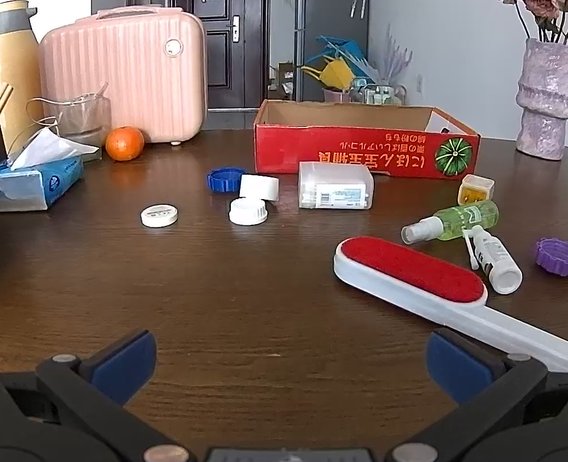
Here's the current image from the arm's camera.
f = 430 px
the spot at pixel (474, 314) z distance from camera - 27.0 centimeters
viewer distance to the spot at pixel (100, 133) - 64.3 centimeters
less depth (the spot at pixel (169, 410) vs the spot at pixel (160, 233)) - the spot at pixel (169, 410)
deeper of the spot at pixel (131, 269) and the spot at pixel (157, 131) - the spot at pixel (157, 131)
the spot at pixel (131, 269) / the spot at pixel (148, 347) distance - 24.6 centimeters
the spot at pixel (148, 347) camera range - 12.9 centimeters
